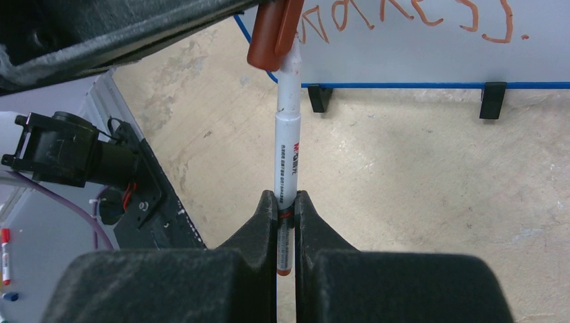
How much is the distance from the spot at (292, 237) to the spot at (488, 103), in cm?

20.2 cm

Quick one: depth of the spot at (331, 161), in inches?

11.7 in

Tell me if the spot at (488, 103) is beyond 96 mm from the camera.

yes

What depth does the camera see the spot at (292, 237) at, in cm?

10.1 cm

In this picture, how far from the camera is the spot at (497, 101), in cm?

21.3 cm

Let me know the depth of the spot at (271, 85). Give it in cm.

36.3 cm

